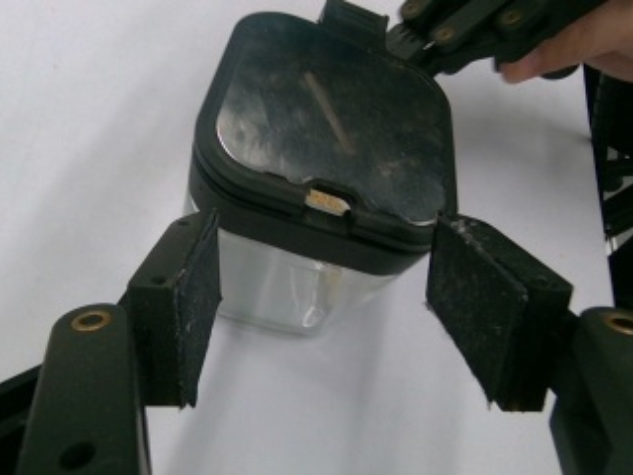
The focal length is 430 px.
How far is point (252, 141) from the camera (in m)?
0.12
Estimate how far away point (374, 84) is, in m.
0.14
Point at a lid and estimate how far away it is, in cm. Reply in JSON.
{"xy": [325, 123], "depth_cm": 12.7}
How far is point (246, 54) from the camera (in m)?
0.13
